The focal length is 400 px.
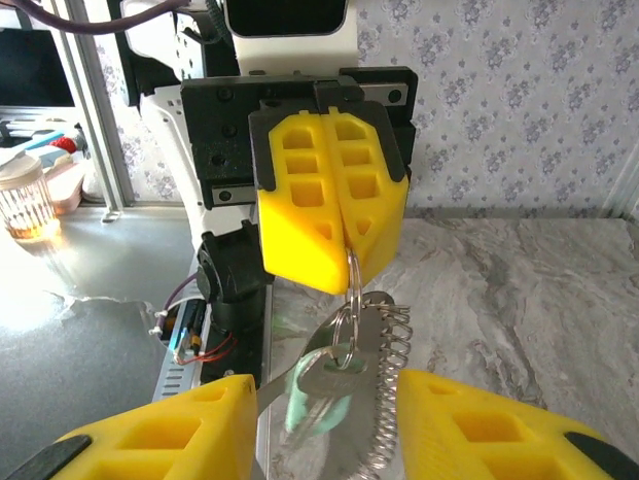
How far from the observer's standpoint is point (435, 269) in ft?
2.137

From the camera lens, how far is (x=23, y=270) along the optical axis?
60.5 cm

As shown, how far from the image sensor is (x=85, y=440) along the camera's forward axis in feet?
0.211

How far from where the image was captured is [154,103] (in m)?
0.445

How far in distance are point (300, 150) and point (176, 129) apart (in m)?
0.357

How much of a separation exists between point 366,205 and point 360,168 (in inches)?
0.60

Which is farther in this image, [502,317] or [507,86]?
[507,86]

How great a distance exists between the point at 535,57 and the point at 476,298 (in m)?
0.419

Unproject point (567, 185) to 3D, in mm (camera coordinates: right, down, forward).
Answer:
(516, -112, 825)

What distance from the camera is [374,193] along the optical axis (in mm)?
137

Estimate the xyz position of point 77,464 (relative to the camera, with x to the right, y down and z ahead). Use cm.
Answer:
(-3.5, 3.3, 5.8)

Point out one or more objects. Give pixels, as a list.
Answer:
- chain [386, 404]
- keyring [345, 327]
- keys [319, 381]

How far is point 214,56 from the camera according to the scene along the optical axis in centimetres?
26.5

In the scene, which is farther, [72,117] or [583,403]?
[72,117]

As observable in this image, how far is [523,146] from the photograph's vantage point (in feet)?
2.507

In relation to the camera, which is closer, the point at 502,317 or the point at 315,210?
the point at 315,210

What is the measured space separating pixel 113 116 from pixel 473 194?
2.270ft

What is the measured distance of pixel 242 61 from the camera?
0.169 meters
